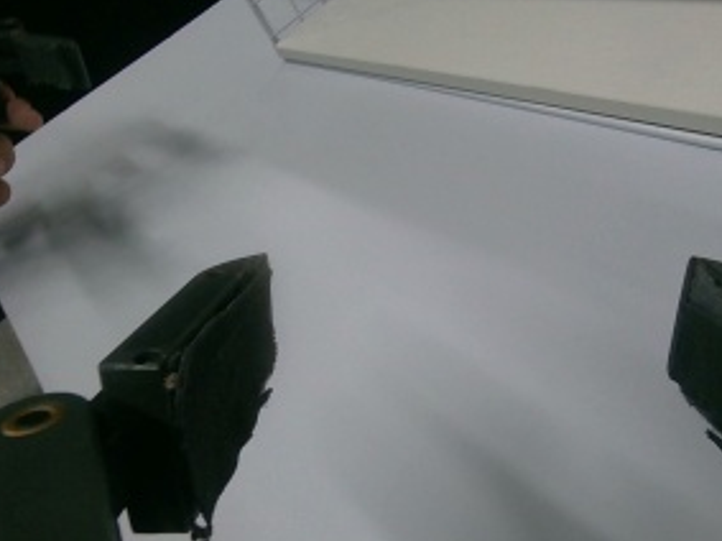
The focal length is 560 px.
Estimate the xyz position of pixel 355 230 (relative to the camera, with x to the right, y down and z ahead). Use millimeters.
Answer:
(-2, -19, 263)

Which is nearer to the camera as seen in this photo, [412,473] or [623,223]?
[412,473]

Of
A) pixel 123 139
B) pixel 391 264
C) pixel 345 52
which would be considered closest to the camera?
pixel 391 264

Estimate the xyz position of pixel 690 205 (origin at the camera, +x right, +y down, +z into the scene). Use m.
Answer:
(0.121, -0.024, 0.191)

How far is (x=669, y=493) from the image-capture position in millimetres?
139

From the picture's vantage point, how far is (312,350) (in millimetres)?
226

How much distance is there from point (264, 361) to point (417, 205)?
185 millimetres

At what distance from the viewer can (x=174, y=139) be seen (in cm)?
41.4

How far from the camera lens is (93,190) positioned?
414 mm

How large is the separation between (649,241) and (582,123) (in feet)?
0.255

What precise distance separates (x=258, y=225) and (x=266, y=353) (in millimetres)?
224

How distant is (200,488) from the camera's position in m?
0.063

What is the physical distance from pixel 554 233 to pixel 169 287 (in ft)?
0.639

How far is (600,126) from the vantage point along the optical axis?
237 mm

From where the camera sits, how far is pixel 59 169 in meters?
0.467

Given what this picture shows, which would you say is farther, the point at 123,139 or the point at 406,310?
the point at 123,139

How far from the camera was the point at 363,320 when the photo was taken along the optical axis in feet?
0.737

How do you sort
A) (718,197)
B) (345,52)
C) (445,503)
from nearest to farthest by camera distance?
(445,503) < (718,197) < (345,52)

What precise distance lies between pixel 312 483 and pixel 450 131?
18.2cm

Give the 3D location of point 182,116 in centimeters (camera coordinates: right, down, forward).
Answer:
(-13.4, -11.8, 43.6)

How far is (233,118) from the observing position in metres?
0.397

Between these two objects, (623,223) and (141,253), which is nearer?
(623,223)

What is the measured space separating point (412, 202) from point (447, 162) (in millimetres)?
29
